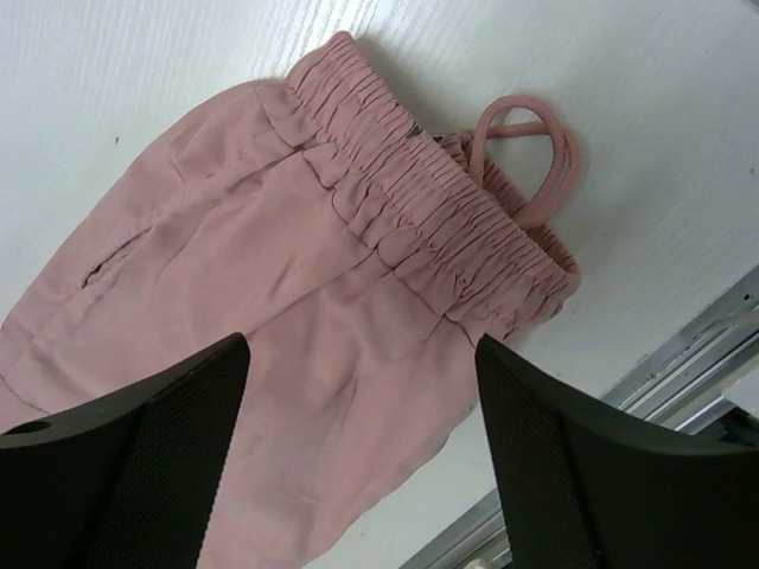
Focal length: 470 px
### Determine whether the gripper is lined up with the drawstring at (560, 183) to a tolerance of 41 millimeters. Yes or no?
No

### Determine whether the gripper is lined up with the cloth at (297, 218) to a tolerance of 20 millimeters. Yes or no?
No

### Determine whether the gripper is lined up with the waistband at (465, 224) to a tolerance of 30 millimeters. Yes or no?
No

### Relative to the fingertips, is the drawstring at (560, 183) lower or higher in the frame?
Higher

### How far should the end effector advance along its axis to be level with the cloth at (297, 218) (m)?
0.076 meters

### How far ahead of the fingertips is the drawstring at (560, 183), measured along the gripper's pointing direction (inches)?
3.3 inches

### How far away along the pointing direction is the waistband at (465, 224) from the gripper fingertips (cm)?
5.7 centimeters

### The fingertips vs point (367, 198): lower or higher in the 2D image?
Lower

